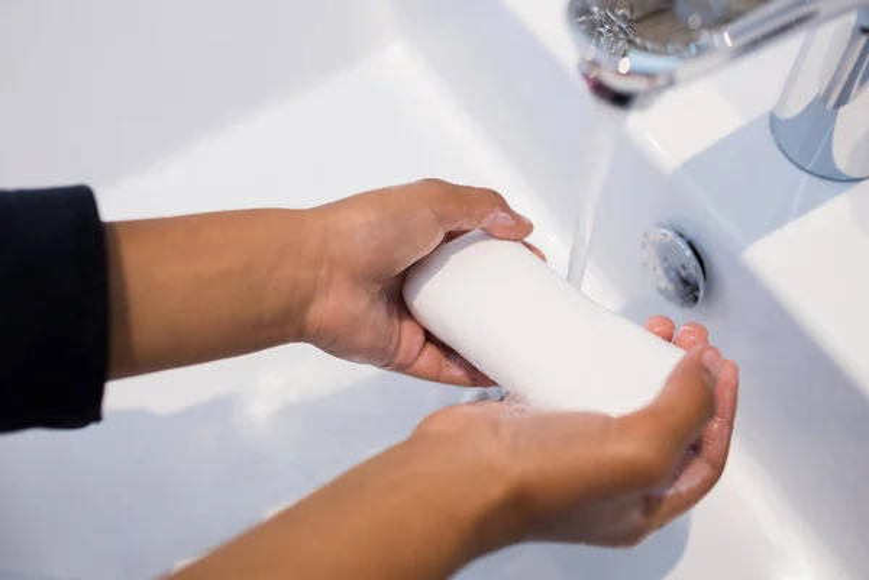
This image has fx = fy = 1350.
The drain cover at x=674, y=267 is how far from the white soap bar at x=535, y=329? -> Around 7.7 centimeters.
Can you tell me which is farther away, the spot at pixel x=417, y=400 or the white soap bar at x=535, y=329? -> The spot at pixel x=417, y=400.
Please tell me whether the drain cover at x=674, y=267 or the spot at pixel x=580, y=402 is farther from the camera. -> The drain cover at x=674, y=267.
